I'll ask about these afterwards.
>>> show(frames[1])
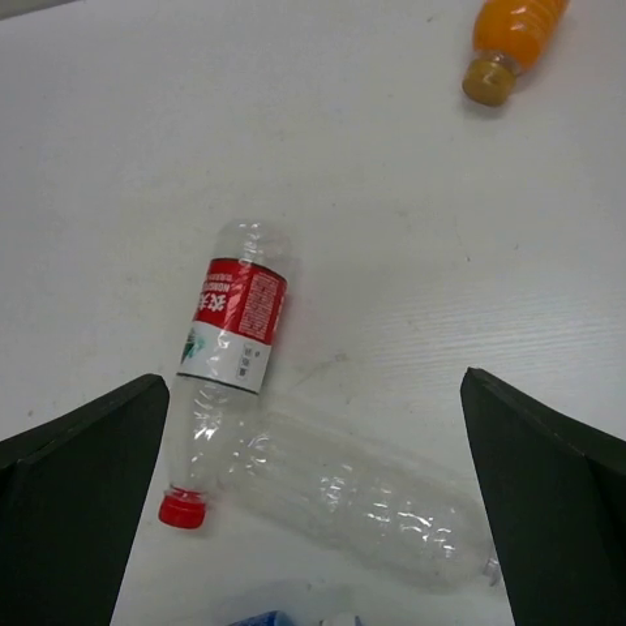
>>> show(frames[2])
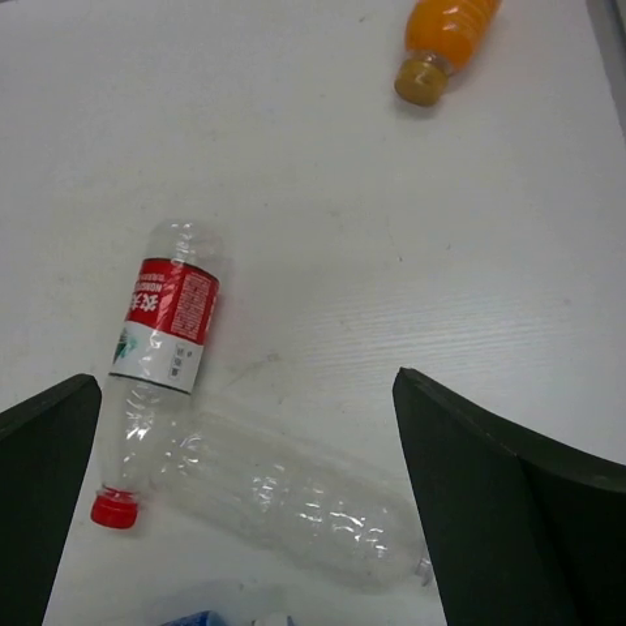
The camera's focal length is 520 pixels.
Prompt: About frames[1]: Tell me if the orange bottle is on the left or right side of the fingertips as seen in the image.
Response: right

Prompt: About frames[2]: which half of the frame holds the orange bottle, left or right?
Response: right

